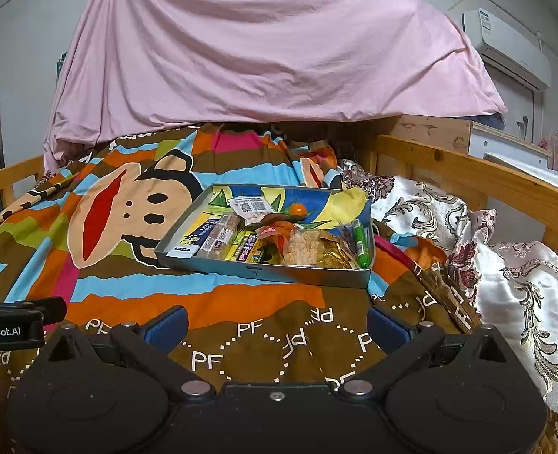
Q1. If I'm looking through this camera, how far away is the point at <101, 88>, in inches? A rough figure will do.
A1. 31 in

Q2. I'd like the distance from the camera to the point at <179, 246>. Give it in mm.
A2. 437 mm

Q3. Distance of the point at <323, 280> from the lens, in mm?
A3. 378 mm

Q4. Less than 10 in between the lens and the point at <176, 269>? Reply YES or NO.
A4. NO

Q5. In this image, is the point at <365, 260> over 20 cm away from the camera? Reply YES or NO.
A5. YES

